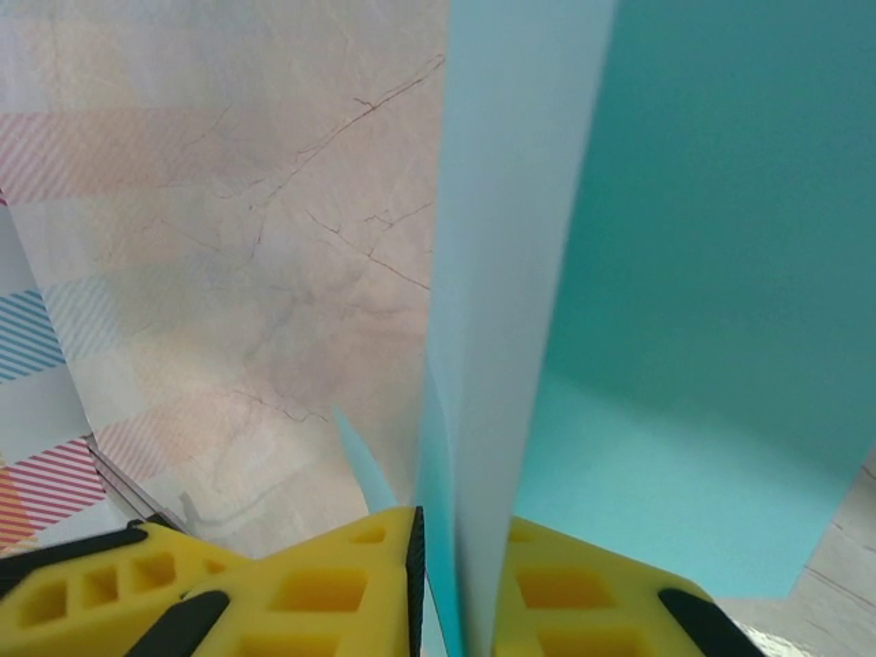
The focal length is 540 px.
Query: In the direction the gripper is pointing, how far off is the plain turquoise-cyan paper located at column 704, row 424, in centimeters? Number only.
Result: 1.2
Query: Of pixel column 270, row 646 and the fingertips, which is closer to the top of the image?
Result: the fingertips
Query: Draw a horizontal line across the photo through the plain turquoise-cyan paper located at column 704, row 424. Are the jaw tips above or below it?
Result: below
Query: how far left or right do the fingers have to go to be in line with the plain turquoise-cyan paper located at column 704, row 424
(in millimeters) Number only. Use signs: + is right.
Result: 48
